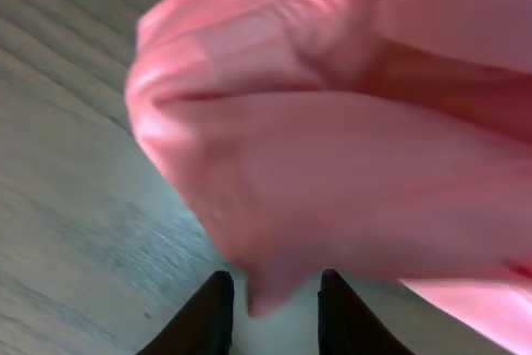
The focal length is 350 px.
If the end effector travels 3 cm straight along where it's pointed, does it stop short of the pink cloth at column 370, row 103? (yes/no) No
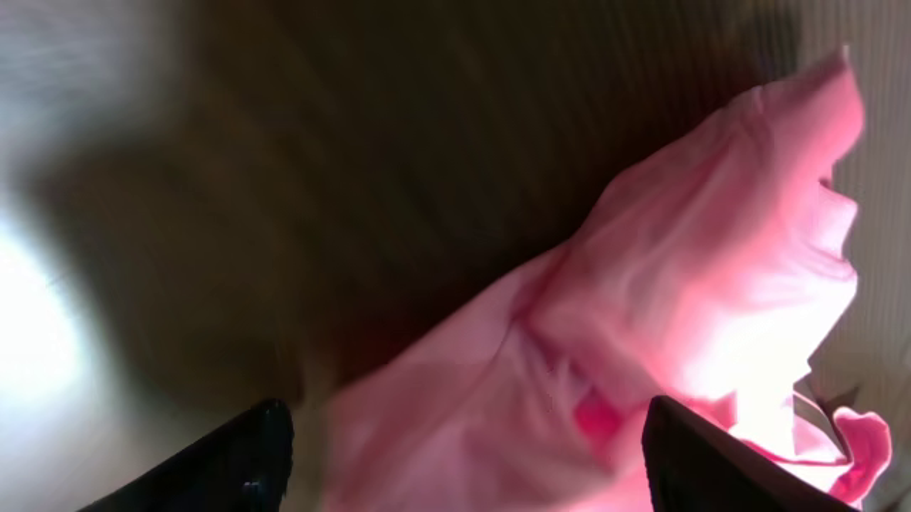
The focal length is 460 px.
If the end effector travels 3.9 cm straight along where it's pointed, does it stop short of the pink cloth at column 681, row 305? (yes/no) No
